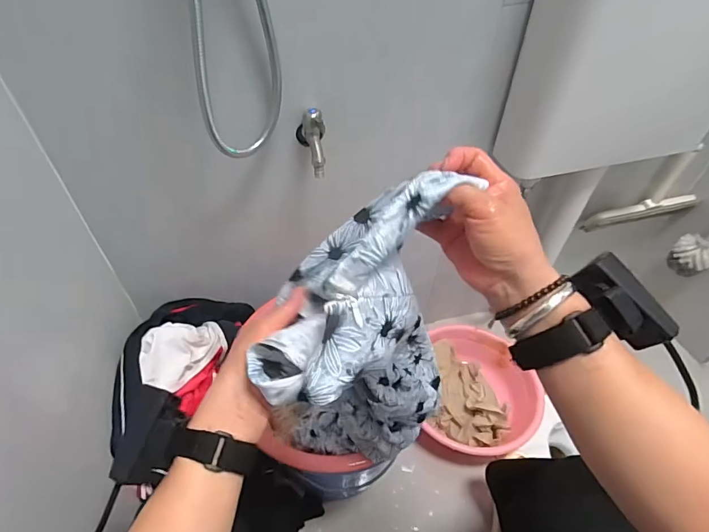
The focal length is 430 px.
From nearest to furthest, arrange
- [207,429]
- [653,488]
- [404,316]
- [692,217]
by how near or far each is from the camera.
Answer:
[653,488] < [207,429] < [404,316] < [692,217]

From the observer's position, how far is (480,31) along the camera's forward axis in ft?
2.102

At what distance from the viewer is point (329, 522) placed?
2.755ft

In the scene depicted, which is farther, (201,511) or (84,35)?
(84,35)

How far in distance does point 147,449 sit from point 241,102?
1.563 ft

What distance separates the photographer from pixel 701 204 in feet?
3.339

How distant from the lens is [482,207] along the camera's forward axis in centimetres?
31.1

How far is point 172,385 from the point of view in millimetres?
655

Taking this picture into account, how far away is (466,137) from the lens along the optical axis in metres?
0.747

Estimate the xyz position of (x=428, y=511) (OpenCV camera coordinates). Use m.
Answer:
(0.146, 0.497, 0.882)

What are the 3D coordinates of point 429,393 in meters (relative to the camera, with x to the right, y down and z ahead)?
(0.096, 0.167, 0.574)

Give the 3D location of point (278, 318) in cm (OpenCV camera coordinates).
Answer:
(-7.0, 4.7, 38.5)

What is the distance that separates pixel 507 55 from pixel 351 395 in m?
0.548

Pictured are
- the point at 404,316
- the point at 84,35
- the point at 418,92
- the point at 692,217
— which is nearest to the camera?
the point at 404,316

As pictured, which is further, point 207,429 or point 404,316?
point 404,316

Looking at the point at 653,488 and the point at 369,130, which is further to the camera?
the point at 369,130

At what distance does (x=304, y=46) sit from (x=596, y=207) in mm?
794

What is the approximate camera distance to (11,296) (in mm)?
422

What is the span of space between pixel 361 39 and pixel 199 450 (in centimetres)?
59.2

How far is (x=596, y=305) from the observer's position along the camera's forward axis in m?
0.312

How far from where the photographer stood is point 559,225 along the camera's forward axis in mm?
892

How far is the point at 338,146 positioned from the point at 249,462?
536mm

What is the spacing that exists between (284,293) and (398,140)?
43.3 centimetres
